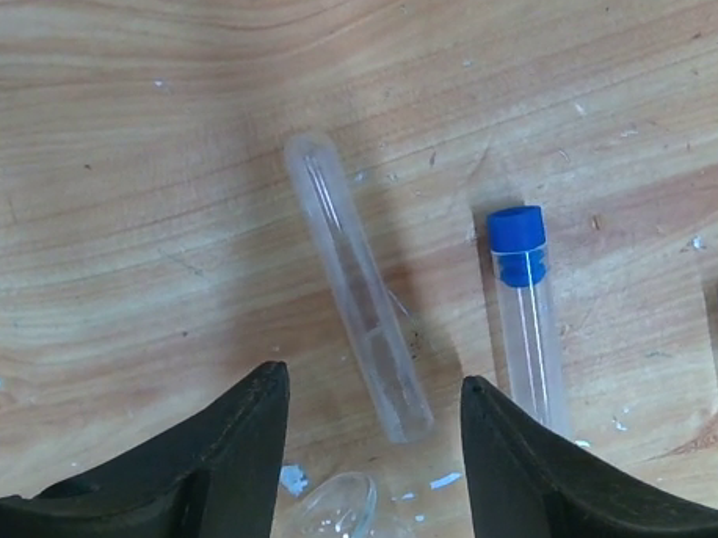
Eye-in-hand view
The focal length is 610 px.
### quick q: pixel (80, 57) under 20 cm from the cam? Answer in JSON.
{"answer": true}

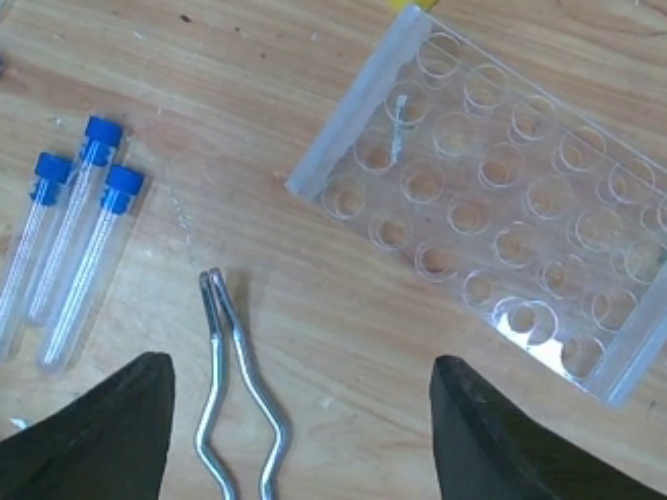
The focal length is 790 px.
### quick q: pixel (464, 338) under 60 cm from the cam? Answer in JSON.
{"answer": true}

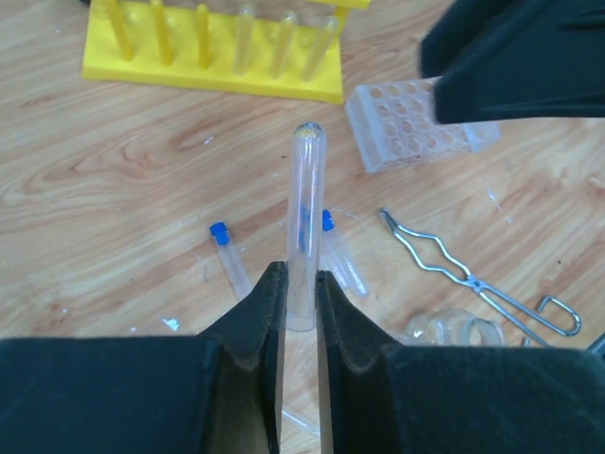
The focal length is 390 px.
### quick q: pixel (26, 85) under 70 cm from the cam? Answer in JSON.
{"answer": true}

